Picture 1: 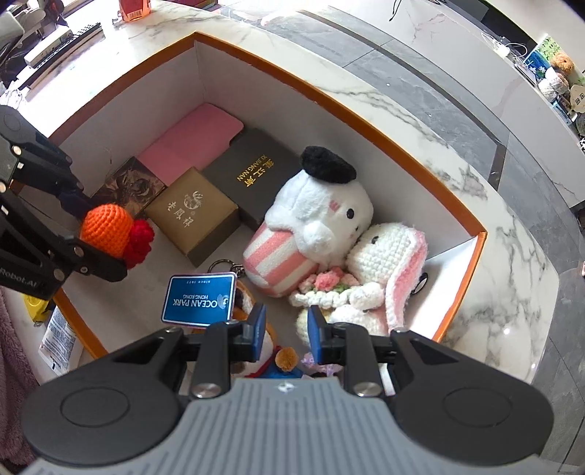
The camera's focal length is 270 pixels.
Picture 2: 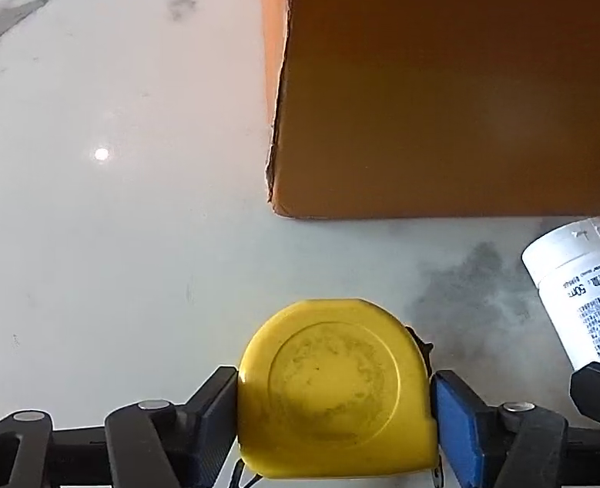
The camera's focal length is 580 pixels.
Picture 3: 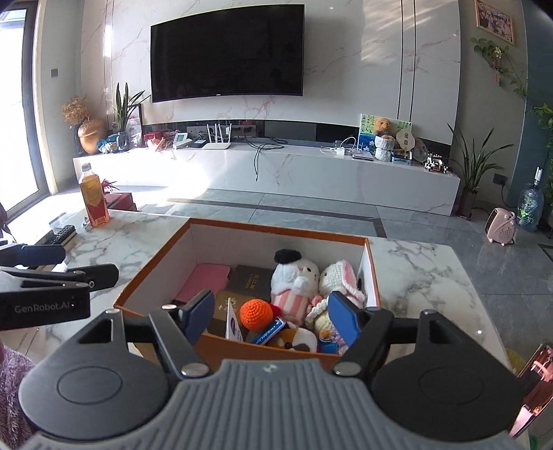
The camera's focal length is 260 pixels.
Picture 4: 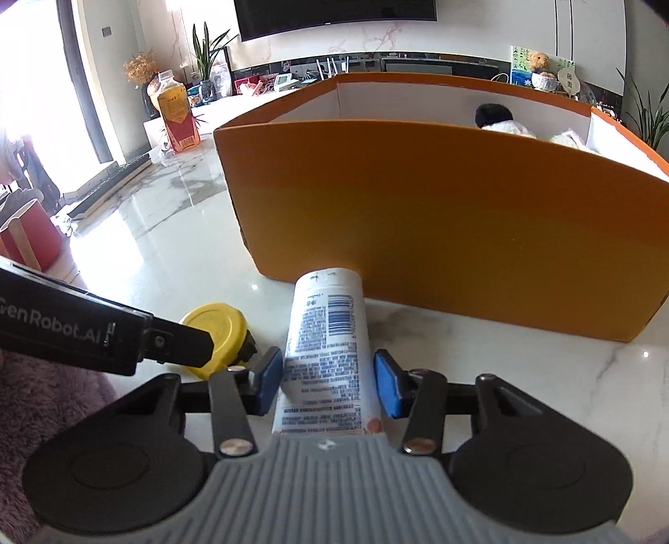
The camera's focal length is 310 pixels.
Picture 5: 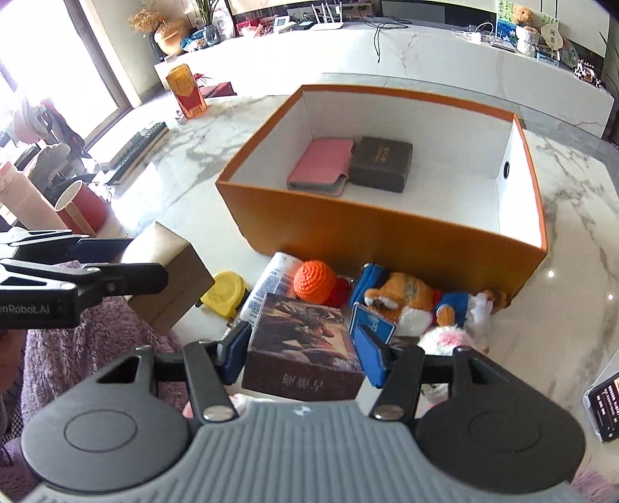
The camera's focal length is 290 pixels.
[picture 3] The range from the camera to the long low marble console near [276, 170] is 174.3 cm.
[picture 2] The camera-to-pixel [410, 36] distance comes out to 13.9 cm.
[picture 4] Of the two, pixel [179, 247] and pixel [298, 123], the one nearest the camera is pixel [298, 123].
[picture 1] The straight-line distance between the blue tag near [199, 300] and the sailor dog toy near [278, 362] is 6.8 cm.
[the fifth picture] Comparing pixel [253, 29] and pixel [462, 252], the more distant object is pixel [253, 29].
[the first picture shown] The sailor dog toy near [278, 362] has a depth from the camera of 16.8 cm.
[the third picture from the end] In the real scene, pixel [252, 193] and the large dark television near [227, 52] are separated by 106.0 cm, point to point.
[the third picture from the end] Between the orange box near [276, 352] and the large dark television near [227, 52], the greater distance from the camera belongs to the large dark television.
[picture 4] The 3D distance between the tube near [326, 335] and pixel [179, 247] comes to 21.7 cm.
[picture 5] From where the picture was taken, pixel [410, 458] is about 4.1 cm away.
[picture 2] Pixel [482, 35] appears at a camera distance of 13.9 cm.
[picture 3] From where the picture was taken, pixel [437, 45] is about 121.6 cm away.
